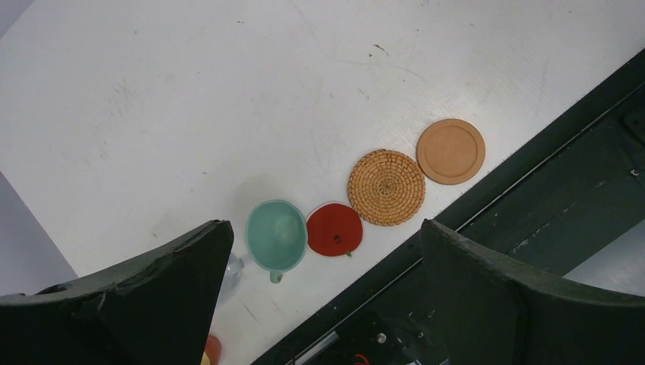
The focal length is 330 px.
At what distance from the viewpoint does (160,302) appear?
0.089 metres

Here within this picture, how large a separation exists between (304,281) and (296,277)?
0.56 inches

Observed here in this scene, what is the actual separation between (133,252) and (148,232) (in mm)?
45

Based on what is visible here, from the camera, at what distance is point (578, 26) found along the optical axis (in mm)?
427

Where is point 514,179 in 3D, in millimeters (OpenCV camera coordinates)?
(258, -9, 451)

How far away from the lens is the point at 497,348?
81mm

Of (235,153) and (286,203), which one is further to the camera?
(235,153)

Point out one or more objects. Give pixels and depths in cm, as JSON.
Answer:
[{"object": "mint cup", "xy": [275, 234], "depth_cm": 49.1}, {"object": "woven coaster", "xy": [386, 187], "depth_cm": 46.7}, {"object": "tan coaster", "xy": [450, 150], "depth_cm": 45.1}, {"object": "red coaster", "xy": [335, 230], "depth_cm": 48.4}]

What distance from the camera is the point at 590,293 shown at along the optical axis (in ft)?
0.221

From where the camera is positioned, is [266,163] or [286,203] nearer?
[286,203]

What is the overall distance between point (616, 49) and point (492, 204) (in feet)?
0.822

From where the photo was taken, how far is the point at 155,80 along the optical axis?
0.526 meters

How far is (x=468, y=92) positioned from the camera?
0.451 metres

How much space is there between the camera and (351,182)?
47.5cm

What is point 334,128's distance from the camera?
1.581ft

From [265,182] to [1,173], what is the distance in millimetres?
497

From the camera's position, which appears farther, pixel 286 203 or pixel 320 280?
pixel 320 280

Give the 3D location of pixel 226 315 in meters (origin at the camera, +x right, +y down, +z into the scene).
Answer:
(-0.158, 0.203, 0.517)
